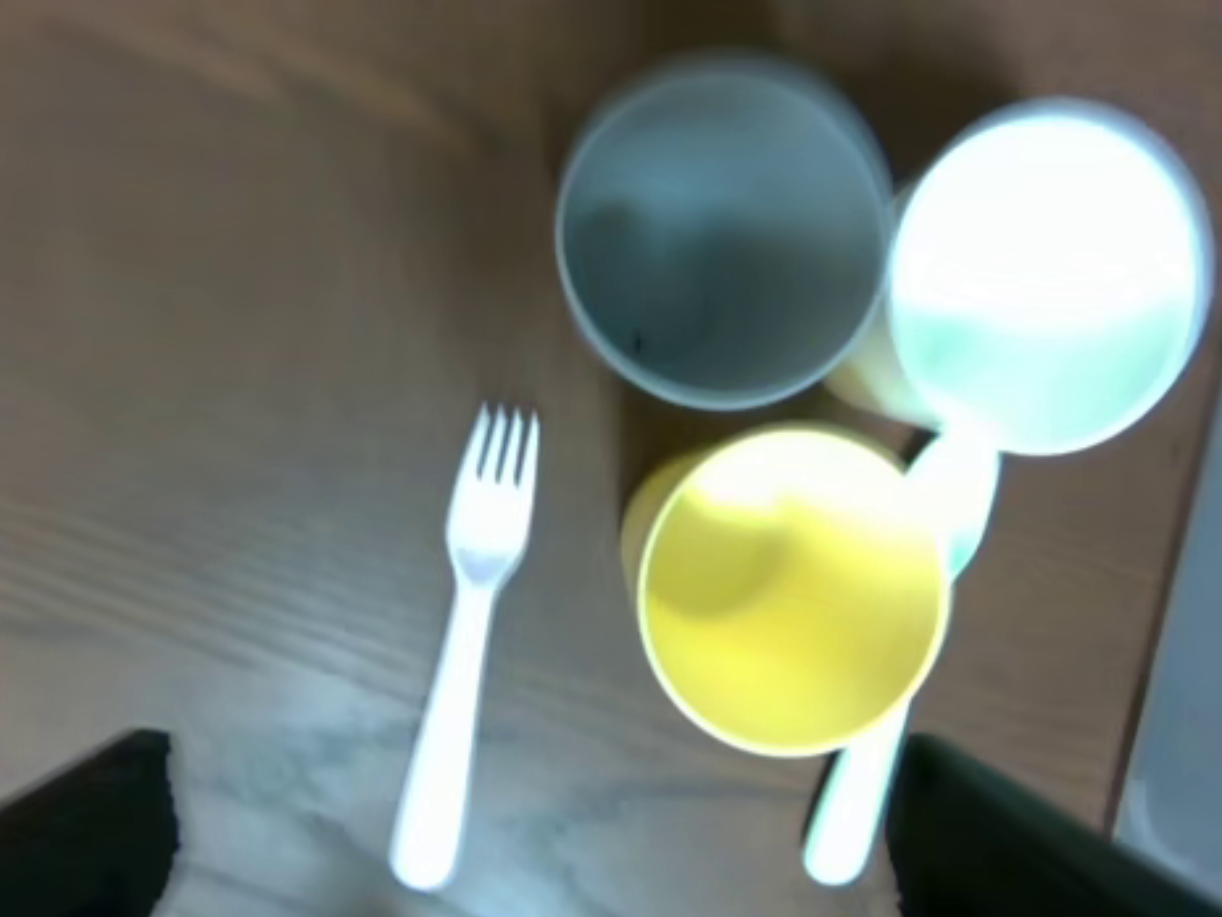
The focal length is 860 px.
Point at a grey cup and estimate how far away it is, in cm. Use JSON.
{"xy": [720, 214], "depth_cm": 25.8}
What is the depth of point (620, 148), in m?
0.220
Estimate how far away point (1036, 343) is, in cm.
22.0
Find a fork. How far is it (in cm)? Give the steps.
Location: (488, 528)
Opposite edges: (426, 888), (506, 415)
Size in the image = √((506 − 426)² + (888 − 415)²) = 480 px
True size ≈ 16.0 cm
Depth = focal length × true size ÷ size in the image = 860 × 16.0 ÷ 480 = 28.7 cm
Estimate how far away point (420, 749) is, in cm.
28.2
